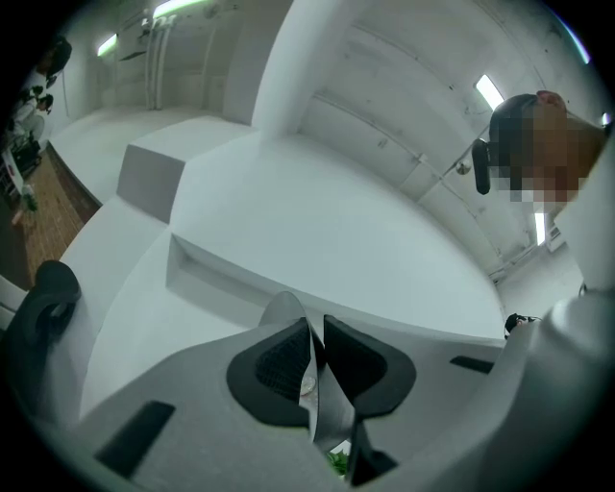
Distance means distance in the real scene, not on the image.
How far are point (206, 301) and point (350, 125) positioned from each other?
5.673 feet

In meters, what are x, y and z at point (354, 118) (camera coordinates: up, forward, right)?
(1.212, 1.106, 0.420)

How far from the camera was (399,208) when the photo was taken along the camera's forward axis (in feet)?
3.76

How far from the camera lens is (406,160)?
4.051ft

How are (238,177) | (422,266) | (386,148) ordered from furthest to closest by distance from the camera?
(386,148) → (422,266) → (238,177)

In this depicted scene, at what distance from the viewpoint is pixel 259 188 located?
0.61 meters

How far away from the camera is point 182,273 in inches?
17.26

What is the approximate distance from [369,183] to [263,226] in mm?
1084

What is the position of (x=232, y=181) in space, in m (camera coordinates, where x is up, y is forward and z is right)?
(0.286, 0.576, -0.351)

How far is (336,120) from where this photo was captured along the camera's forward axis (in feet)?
3.80

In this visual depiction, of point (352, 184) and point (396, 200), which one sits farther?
point (396, 200)

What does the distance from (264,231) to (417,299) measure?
0.77 m

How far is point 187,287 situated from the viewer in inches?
16.72

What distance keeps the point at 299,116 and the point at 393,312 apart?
5.860 ft

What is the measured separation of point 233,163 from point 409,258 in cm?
106.7

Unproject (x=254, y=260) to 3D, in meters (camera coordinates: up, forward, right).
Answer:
(-0.049, 0.424, -0.170)

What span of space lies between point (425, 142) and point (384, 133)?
16.71 inches

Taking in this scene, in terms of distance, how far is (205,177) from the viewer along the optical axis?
0.43m

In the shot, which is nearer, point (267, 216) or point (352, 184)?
point (267, 216)

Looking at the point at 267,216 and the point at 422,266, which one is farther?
the point at 422,266

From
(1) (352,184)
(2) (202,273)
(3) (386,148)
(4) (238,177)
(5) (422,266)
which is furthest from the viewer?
(3) (386,148)

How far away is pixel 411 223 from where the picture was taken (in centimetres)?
108.3

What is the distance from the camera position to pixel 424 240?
39.74 inches
